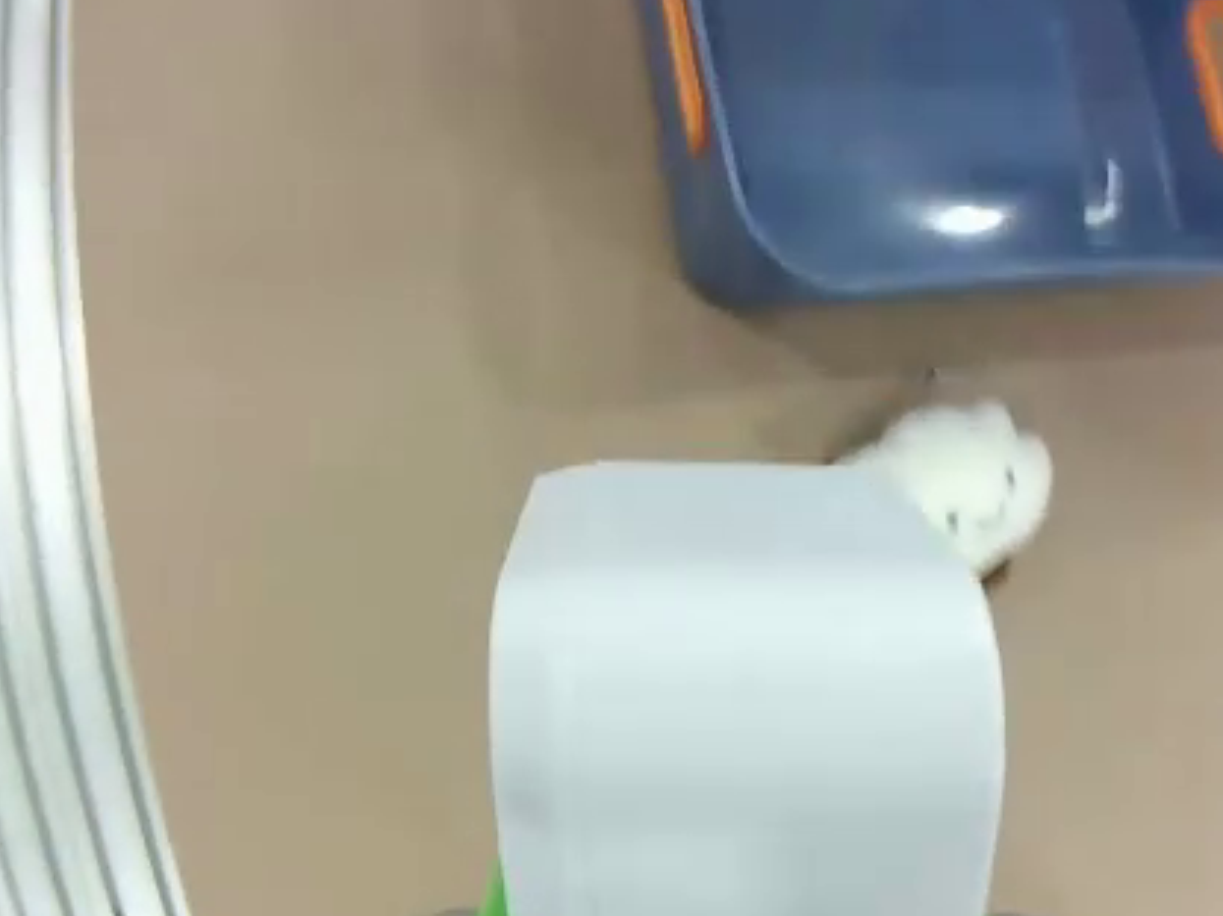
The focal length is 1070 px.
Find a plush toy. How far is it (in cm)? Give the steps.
Location: (962, 472)
Edge pixels: (902, 416), (1035, 528)
Span in pixels = √((1035 − 902)² + (528 − 416)²) = 174 px
True span ≈ 6.8 cm
Distance from the camera = focal length × true span ÷ span in pixels = 1070 × 6.8 ÷ 174 = 41.8 cm
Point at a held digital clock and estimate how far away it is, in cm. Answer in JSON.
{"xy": [750, 770], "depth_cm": 9.2}
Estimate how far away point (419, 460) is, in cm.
41.4
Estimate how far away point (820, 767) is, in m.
0.092
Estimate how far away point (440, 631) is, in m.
0.414
